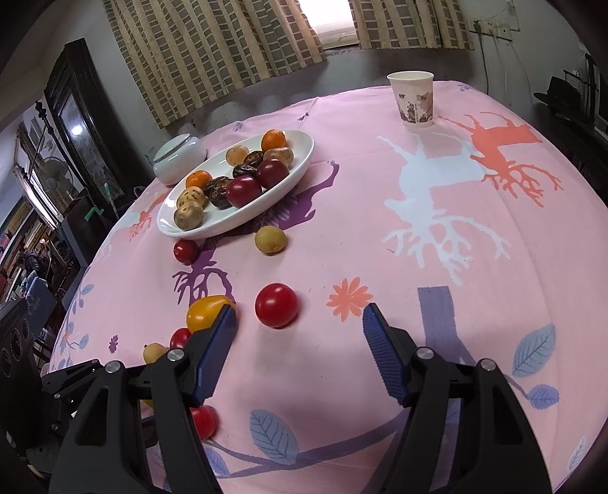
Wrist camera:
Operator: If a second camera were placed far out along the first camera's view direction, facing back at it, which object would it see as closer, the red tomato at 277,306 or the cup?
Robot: the cup
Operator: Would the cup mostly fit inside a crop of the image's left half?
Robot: no
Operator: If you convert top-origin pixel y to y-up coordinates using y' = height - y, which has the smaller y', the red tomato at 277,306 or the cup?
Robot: the red tomato
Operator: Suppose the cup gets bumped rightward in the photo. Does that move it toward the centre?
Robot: no
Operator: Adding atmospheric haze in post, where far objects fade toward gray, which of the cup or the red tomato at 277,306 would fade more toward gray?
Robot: the cup
